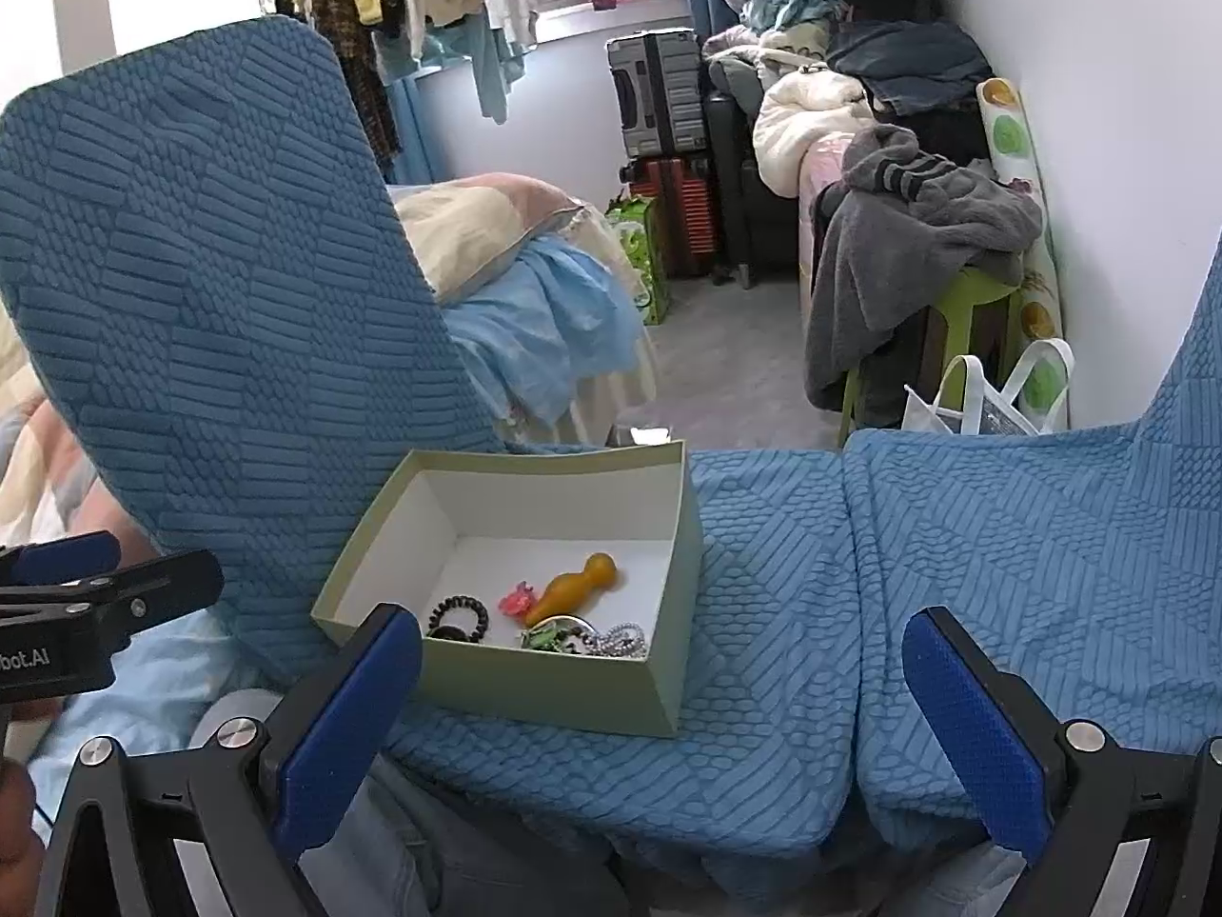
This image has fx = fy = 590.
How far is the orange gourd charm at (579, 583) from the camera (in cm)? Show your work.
Actual size ≈ 8.8 cm
Edge pixels: (523, 624), (613, 560)
Size in the image = sqrt((613 - 523)^2 + (624 - 560)^2) = 110 px
Distance = focal length * actual size / size in the image = 590 * 8.8 / 110 = 47.2 cm
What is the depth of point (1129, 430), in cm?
46.6
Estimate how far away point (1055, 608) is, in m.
0.361
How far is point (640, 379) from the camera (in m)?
1.154
